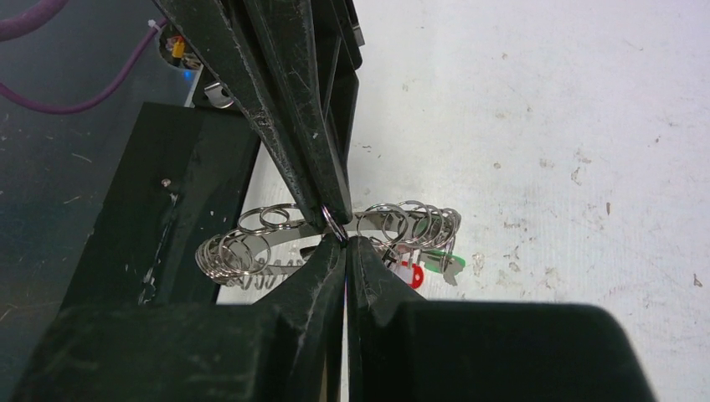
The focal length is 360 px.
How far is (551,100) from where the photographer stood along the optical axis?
384 millimetres

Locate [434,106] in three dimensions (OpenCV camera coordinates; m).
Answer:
(0.087, -0.099, 0.384)

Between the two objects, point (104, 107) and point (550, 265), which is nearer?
point (550, 265)

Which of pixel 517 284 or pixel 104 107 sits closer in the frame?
pixel 517 284

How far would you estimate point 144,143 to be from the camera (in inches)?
14.73

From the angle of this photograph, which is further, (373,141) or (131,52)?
(131,52)

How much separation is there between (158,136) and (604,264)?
450mm

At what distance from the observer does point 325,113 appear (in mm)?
130

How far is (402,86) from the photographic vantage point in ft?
1.29

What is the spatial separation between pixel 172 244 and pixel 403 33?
336 millimetres

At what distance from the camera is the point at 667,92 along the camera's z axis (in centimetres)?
38.4

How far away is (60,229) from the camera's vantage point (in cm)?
34.7

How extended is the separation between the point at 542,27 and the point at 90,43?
1.728 ft

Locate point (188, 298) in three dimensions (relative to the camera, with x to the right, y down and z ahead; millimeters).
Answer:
(-146, 88, 324)

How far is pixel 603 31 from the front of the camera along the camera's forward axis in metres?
0.41

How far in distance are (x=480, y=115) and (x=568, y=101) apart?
0.10m

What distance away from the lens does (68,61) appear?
1.354 ft
